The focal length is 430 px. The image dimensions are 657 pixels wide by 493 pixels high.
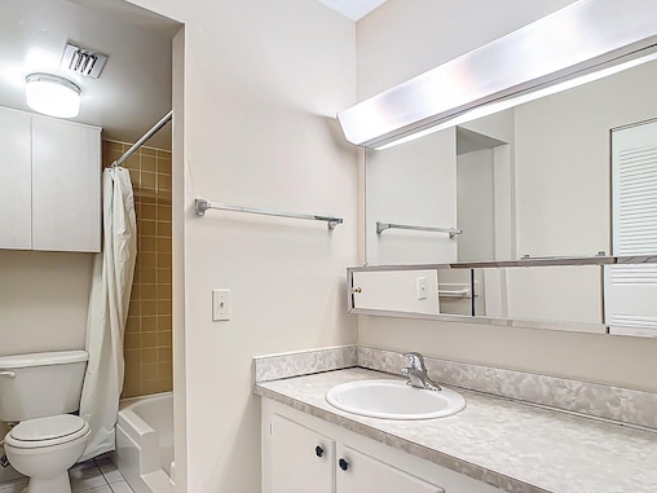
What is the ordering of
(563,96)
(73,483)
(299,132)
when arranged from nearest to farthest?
1. (563,96)
2. (299,132)
3. (73,483)

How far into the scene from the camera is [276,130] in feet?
5.95

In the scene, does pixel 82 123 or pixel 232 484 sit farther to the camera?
pixel 82 123

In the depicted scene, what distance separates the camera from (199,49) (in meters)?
1.61

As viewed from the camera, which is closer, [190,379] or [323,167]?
[190,379]

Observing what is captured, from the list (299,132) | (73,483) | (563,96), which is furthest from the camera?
(73,483)

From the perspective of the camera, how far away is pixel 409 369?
1616 millimetres

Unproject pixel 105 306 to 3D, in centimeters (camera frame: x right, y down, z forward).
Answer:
(-136, 36, 259)

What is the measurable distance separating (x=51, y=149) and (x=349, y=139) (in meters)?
1.80

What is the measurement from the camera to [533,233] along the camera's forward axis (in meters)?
1.45

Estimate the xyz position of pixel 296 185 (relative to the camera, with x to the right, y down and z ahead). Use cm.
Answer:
(-14, -26, 187)

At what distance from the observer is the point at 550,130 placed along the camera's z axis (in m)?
1.45

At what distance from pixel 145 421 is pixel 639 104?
298 centimetres

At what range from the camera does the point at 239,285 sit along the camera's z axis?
167 centimetres

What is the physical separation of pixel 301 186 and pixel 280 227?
21cm

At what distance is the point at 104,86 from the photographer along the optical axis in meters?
2.18

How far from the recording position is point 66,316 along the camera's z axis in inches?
105

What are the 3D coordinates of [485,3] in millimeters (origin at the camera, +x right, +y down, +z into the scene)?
(579, -898, 1650)

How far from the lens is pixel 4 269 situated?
2.49m

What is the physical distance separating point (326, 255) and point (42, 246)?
1699 mm

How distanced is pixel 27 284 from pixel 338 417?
2253 mm

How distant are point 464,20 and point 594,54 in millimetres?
594

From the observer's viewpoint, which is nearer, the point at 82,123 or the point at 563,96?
the point at 563,96
